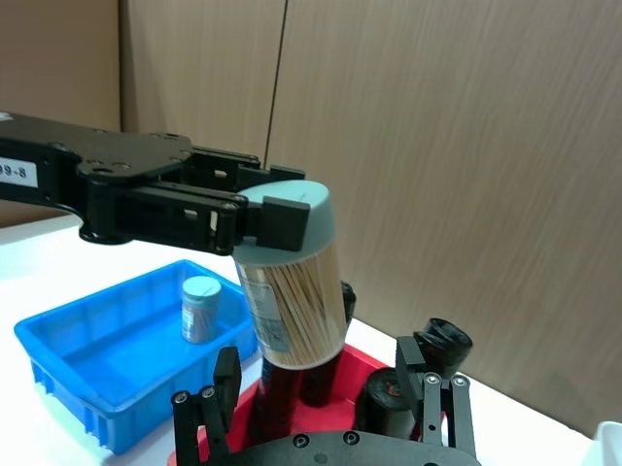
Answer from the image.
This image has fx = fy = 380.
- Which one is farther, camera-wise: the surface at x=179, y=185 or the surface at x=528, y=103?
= surface at x=528, y=103
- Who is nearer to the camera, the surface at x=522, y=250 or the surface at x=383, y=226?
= surface at x=522, y=250
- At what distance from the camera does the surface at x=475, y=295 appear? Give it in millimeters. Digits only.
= 535
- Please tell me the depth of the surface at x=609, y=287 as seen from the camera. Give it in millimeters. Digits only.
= 448
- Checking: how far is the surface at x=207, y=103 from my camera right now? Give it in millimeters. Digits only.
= 704
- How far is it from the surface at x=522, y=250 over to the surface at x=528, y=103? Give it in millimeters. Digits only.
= 182
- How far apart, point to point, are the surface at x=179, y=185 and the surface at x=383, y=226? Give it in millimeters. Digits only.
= 473
